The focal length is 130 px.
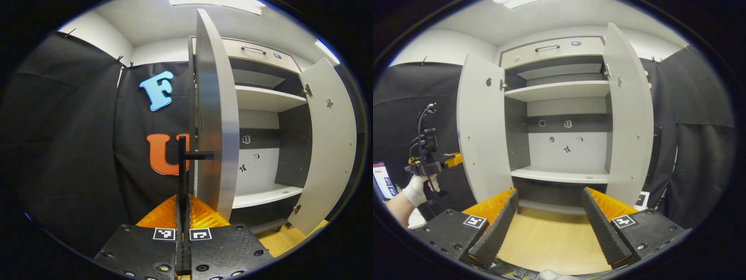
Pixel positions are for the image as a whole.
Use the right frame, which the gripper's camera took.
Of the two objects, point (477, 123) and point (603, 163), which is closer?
point (477, 123)

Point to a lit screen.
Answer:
[379,180]

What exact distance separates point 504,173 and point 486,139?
0.742 feet

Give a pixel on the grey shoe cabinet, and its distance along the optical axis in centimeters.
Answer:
(563, 87), 47.1 centimeters

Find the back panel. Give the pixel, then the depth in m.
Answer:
[567,148], 0.827 m

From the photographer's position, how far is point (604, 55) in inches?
14.99

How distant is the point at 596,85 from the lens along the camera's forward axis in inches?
17.27

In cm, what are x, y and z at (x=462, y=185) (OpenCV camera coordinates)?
(-92.5, 49.4, 85.5)

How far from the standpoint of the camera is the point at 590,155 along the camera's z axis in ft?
2.612

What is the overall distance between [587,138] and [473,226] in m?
0.776

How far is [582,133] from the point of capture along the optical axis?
0.784 metres

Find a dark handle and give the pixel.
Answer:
(547, 47)

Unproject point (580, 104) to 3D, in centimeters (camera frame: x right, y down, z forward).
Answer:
(13.1, -25.1, 73.6)

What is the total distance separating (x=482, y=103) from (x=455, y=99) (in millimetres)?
848

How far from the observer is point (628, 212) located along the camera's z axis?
0.079 meters

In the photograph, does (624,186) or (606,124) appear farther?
(606,124)

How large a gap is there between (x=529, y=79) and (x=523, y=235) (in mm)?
1149

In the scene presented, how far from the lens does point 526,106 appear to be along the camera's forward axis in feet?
2.623

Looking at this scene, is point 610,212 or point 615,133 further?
point 615,133

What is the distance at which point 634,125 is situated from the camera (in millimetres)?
245

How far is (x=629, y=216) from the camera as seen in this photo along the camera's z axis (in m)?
0.068
